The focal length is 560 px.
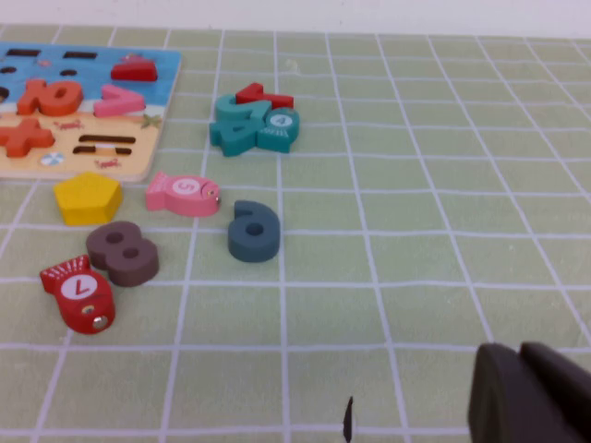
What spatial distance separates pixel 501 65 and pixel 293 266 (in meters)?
0.301

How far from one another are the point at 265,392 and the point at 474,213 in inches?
6.58

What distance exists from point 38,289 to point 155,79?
0.653ft

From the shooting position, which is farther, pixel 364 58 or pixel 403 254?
pixel 364 58

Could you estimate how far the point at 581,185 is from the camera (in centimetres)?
34.9

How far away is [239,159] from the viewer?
346 millimetres

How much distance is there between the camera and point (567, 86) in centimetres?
45.0

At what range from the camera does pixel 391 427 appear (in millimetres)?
217

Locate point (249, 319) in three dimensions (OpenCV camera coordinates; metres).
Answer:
(-0.017, 0.042, 0.253)

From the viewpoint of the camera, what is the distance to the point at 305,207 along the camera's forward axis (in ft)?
1.033

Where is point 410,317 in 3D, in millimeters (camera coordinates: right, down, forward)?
(57, 42, 259)

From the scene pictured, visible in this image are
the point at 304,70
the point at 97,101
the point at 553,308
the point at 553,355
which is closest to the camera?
the point at 553,355

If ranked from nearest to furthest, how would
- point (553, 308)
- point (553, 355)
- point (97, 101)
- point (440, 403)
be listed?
point (553, 355)
point (440, 403)
point (553, 308)
point (97, 101)

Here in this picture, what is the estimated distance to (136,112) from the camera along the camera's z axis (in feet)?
1.213

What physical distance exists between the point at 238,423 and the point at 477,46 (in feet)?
1.339

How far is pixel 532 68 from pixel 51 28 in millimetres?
403

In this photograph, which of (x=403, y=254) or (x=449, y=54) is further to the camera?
(x=449, y=54)

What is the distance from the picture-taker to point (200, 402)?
22.0 centimetres

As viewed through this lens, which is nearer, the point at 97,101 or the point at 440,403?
the point at 440,403

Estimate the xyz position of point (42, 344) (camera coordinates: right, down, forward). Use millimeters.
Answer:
(-103, 49, 236)

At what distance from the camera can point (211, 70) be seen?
1.421 ft

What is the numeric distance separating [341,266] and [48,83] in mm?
251

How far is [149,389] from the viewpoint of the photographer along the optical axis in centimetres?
22.3
